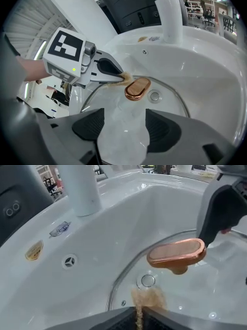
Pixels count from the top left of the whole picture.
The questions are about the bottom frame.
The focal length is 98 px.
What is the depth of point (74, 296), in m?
0.162
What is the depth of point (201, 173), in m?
0.394
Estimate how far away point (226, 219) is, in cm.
11.2
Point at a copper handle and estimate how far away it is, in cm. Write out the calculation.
Position in the image: (176, 253)
Endpoints: (150, 264), (206, 250)
Apparent size = √((206 − 150)² + (264 − 250)²) = 58 px
Physical size ≈ 6.8 cm
Depth = focal length × physical size / apparent size = 98 × 6.8 / 58 = 11.5 cm
